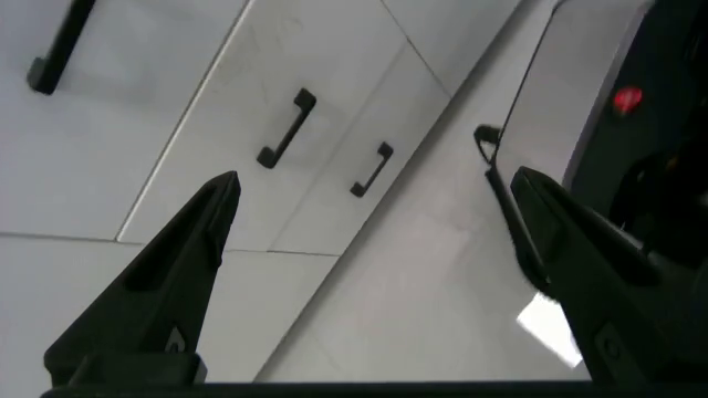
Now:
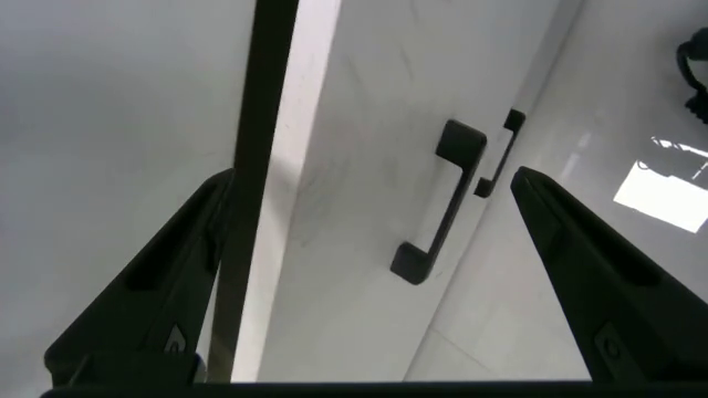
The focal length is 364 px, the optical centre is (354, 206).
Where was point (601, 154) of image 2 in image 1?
[449, 203]
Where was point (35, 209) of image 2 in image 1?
[139, 24]
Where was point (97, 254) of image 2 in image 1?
[145, 57]
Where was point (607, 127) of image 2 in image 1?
[456, 186]
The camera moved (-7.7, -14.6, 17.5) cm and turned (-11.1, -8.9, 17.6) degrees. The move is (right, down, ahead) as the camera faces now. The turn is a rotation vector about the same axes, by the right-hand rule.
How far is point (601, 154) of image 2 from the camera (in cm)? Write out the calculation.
Match in image 1: (449, 203)
Lens distortion: small
Corrected for the turn = (449, 203) rotated by (11.1, 8.9, -17.6) degrees = (498, 90)
Shift in x = 498 - 601 = -103 px
Pixels from centre = 498 - 354 = 144 px
Depth = (focal length * move right - pixels from centre * move ahead) / shift = (364 * (-7.7) - 144 * 17.5) / (-103) = (-2802.8 - 2520) / (-103) = -5322.8 / (-103) = 51.7 cm
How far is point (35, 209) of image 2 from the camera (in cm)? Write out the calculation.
Match in image 1: (139, 24)
Lens distortion: small
Corrected for the turn = (139, 24) rotated by (11.1, 8.9, -17.6) degrees = (137, 19)
Shift in y = 19 - 209 = -190 px
Pixels from centre = 19 - 206 = -187 px
Depth = (focal length * move down - pixels from centre * move ahead) / shift = (364 * (-14.6) - (-187) * 17.5) / (-190) = (-5314.4 - (-3272.5)) / (-190) = -2041.9 / (-190) = 10.7 cm
